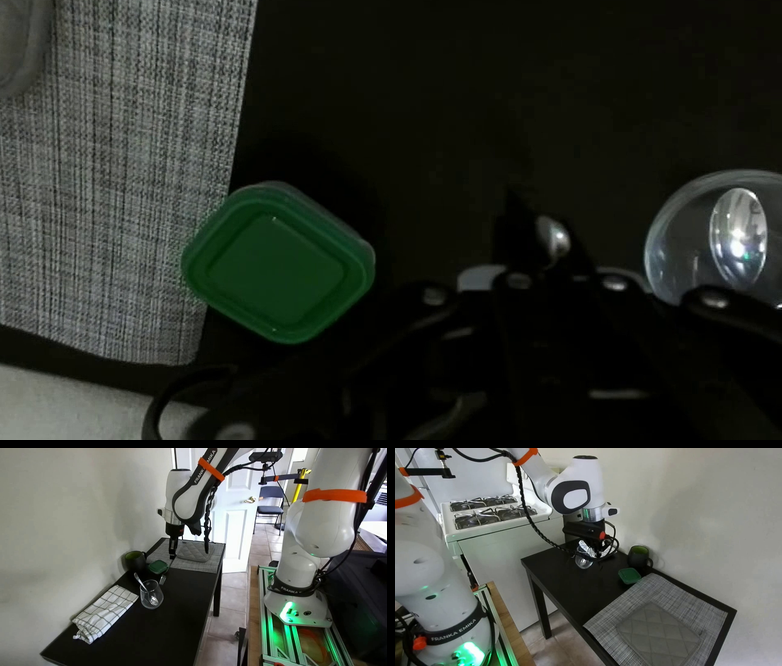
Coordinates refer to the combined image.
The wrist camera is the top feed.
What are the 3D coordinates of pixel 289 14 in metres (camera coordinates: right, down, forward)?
(-0.048, -0.099, 0.285)

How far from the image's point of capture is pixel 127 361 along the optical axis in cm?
40.9

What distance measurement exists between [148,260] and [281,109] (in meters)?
0.133

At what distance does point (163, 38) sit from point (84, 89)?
0.055m

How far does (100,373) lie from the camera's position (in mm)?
436

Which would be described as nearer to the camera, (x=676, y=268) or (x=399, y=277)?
(x=676, y=268)

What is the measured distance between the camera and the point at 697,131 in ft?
0.986

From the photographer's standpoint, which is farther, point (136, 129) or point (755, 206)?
point (136, 129)

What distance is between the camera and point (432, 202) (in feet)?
1.112

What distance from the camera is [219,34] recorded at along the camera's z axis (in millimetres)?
294

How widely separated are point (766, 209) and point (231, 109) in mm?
280

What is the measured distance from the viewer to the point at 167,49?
30.0 centimetres

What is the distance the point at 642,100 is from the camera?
0.964 ft

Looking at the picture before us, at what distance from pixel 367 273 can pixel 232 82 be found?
0.399ft

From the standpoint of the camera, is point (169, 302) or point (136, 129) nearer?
point (136, 129)

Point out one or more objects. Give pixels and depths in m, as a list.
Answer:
- tub (279,265): 0.329 m

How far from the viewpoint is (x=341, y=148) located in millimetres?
324

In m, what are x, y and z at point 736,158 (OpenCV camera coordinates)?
(0.182, -0.032, 0.308)
